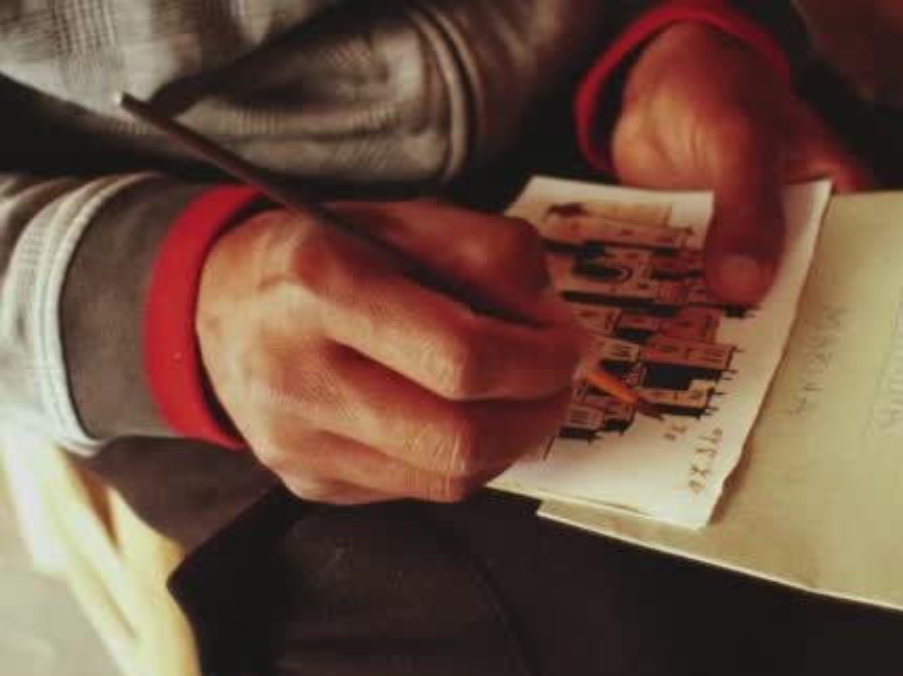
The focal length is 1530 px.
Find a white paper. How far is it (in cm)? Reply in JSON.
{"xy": [658, 347], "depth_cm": 56.3}
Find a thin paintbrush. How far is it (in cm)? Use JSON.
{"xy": [328, 217], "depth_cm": 45.3}
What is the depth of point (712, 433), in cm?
52.7
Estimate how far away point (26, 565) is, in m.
0.749
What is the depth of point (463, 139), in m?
0.620
